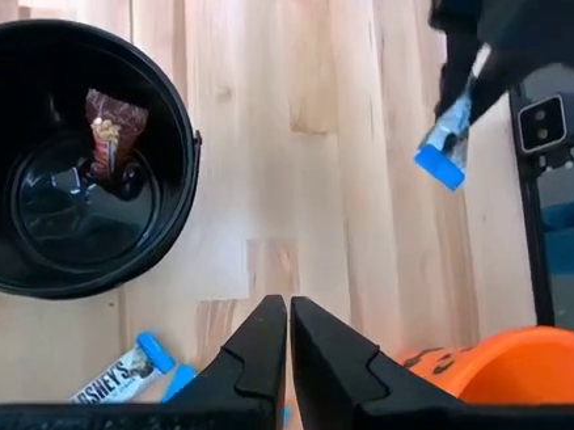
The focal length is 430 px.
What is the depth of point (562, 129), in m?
0.366
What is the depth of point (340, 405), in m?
0.066
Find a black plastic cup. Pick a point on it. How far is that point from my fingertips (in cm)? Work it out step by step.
Where the fingertips would meet: at (289, 314), depth ~ 11.0 cm
Black plastic cup: at (38, 234), depth ~ 31.6 cm
Forward = object depth - fingertip depth = 31.6 - 11.0 = 20.6 cm
Right of the fingertips ~ -16.8 cm
Down from the fingertips ~ -2.4 cm
Total distance = sqrt(forward**2 + right**2 + down**2) = sqrt(20.6**2 + (-16.8)**2 + (-2.4)**2) = 26.7 cm
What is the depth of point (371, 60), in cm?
39.4
